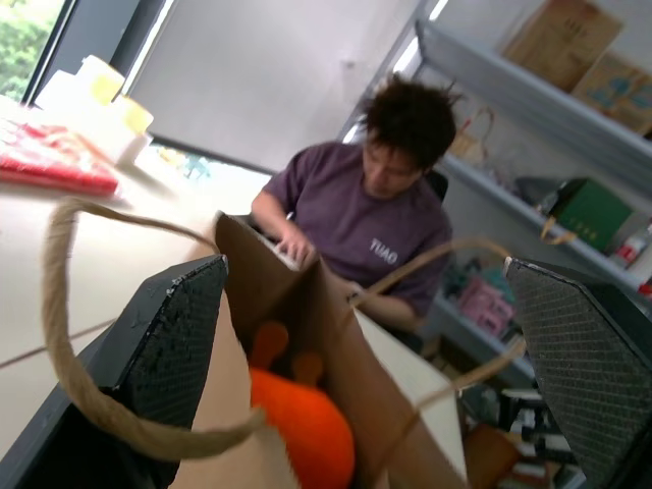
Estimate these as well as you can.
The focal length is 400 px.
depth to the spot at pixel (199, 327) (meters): 0.08
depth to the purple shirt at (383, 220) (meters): 1.04
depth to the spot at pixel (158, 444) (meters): 0.06
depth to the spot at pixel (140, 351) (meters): 0.06
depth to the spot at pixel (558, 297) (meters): 0.08
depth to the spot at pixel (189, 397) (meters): 0.08
